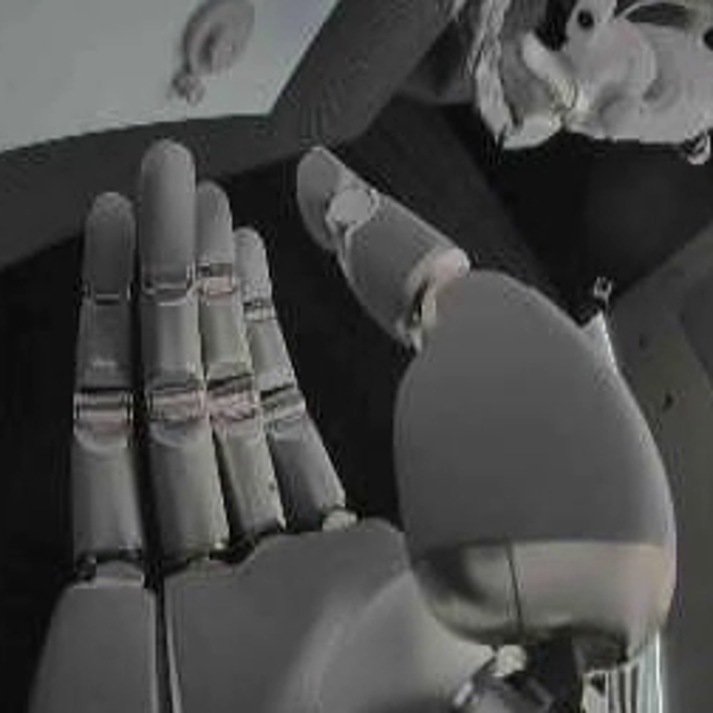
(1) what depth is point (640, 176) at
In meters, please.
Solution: 2.192 m
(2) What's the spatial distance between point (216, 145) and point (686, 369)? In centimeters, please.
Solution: 276.7 cm
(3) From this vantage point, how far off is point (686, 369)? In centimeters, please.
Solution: 191.5 cm
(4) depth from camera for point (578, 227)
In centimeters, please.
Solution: 264.0 cm
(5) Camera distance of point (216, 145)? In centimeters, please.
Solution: 37.8 cm
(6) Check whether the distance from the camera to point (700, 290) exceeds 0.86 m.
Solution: yes
